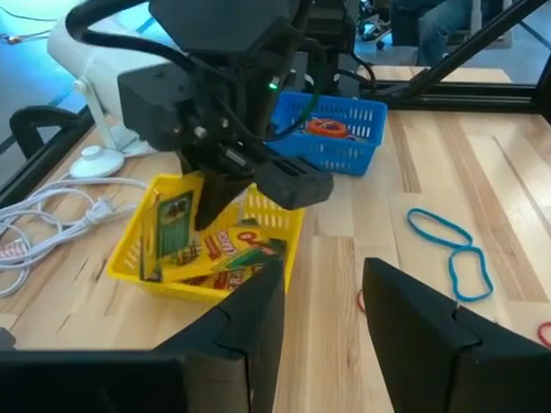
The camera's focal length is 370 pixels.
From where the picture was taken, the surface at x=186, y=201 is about 294 mm away.
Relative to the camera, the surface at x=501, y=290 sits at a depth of 340 mm.
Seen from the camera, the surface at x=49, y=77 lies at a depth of 2900 mm.
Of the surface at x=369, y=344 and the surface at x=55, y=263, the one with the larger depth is the surface at x=55, y=263.
